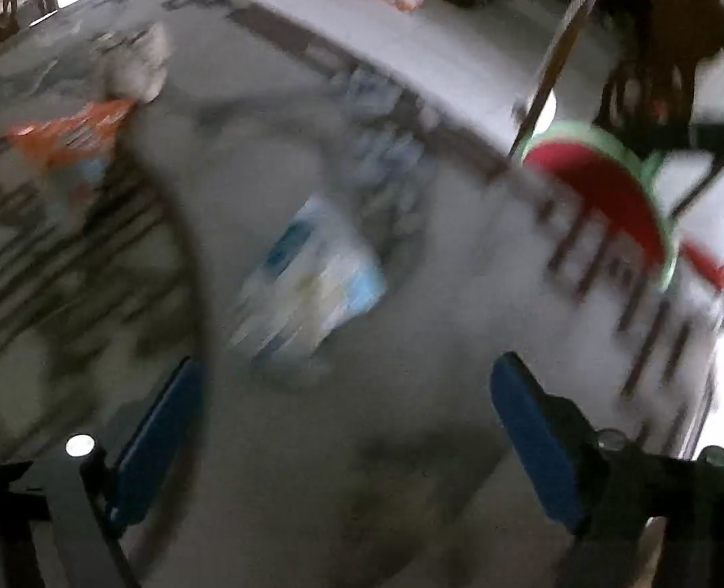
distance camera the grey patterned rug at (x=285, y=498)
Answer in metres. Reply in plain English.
By my estimate, the grey patterned rug at (x=285, y=498) is 0.20 m from the camera.
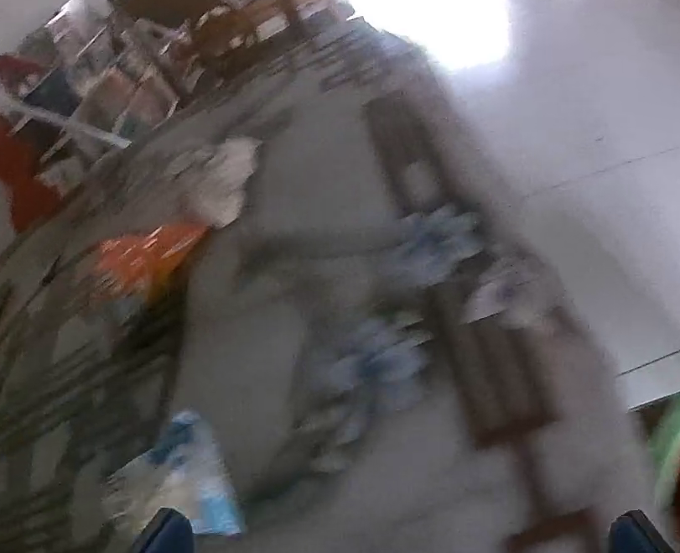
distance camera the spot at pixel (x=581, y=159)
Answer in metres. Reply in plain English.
By my estimate, the spot at pixel (x=581, y=159) is 1.36 m from the camera.
